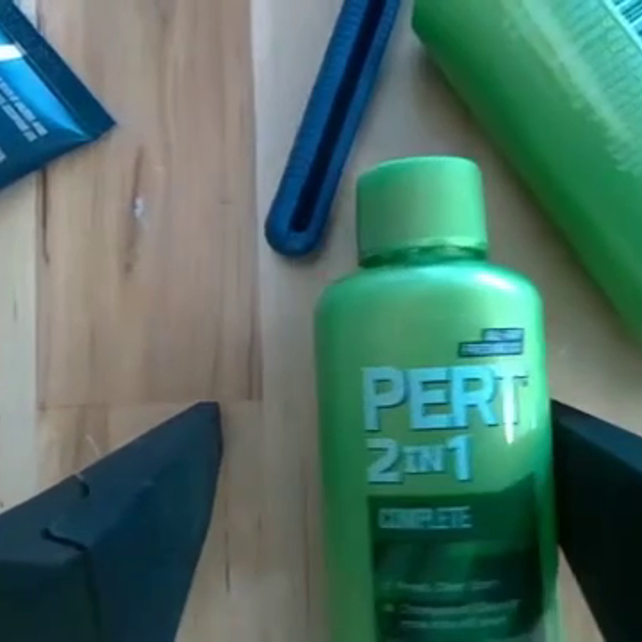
lateral/vertical alignment correction for the ribbed cap at (421, 193)
[mm] A rough figure will do. Format: JSON Use signs: + is right and down.
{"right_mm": 4, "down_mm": -43}
How much lateral travel brings the tool tip in line with the green bottle at (443, 559) (mm)? A rough figure will do. Format: JSON Count right as positive.
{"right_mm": 6}
